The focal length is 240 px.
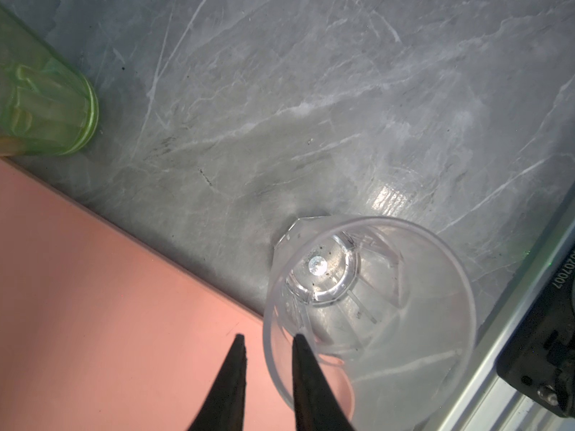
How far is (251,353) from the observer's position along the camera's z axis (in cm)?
18.2

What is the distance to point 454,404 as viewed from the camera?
213 mm

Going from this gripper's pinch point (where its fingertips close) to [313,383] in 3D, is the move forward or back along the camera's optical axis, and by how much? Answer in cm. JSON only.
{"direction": "back", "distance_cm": 2.5}

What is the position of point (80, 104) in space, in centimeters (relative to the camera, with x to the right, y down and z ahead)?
(-12.8, -6.4, 14.0)

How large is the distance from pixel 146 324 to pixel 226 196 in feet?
0.35

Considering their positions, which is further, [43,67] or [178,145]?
[178,145]

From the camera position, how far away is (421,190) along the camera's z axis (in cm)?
18.8

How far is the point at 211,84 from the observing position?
163mm

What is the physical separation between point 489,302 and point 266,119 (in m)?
0.22

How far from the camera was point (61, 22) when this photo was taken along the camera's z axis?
14.8cm

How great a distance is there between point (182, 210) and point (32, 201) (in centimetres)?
9.9

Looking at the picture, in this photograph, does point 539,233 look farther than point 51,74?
Yes

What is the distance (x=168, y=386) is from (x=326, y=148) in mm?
203

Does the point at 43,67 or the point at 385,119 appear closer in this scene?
the point at 43,67

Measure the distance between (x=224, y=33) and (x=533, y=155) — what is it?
0.24 metres

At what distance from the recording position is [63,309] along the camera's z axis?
16.3 centimetres

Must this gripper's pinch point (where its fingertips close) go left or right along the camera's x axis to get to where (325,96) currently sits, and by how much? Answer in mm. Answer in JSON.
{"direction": "right", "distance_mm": 33}

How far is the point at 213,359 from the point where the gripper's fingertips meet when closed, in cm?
11.0

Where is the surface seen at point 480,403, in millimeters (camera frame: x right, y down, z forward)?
(159, 146, 215)

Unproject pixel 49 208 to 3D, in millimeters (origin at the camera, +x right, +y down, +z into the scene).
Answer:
(-163, -4, 154)

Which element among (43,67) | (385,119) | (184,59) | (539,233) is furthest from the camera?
(539,233)

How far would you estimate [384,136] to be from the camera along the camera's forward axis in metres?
0.18

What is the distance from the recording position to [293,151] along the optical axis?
0.17 m

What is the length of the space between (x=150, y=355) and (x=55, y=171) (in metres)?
0.14

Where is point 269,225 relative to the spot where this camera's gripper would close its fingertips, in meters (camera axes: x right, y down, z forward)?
(-0.008, -0.042, 0.081)

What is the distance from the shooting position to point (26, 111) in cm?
10.9

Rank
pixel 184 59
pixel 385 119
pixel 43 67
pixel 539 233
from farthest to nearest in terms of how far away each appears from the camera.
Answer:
pixel 539 233, pixel 385 119, pixel 184 59, pixel 43 67
